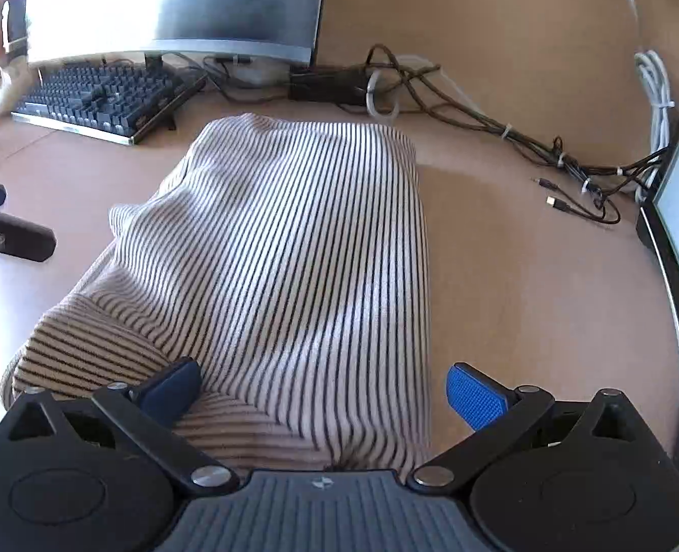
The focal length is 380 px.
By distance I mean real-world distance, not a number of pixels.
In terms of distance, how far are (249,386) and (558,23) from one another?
1.556 ft

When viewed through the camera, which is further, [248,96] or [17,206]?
[248,96]

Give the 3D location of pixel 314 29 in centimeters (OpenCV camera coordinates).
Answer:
(-1.9, -21.1, 27.9)

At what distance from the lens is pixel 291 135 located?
0.276 meters

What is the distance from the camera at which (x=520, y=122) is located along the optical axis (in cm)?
40.7

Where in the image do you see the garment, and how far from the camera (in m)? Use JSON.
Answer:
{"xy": [288, 257], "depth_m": 0.183}

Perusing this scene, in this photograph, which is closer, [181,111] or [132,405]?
[132,405]

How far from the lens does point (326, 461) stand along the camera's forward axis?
0.411 feet

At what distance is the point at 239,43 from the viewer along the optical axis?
12.48 inches

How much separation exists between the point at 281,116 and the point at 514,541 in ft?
1.469

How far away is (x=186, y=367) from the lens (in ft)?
0.378

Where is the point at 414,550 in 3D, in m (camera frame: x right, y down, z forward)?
(0.011, 0.037, 0.041)

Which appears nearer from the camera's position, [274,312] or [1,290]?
[274,312]

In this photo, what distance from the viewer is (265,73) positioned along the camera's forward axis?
1.627 ft

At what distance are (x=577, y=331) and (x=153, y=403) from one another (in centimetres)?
24.0

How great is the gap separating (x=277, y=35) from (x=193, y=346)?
0.944ft

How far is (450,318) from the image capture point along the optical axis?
0.214m

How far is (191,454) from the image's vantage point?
6.2 centimetres
